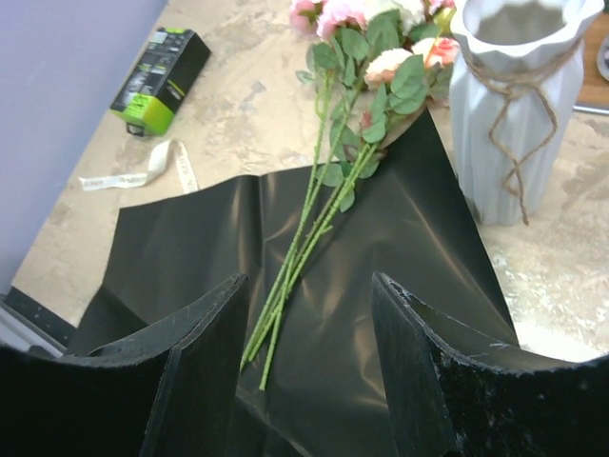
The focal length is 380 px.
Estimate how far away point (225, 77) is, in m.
0.638
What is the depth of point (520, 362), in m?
0.062
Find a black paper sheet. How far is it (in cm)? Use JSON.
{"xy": [409, 228], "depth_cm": 42.3}
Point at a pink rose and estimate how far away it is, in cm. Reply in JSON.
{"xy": [335, 19], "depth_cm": 50.4}
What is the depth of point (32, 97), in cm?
66.2
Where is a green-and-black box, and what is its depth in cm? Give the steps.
Location: (174, 57)
Opposite edges: (130, 131), (191, 31)
Size in pixels = √((191 - 130)² + (131 - 31)²) = 117 px
Actual size ≈ 20.1 cm
Distance = focal length · actual size / size in pixels = 380 · 20.1 / 117 = 65.3 cm
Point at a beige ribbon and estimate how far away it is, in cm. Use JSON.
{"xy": [515, 85], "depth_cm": 20.9}
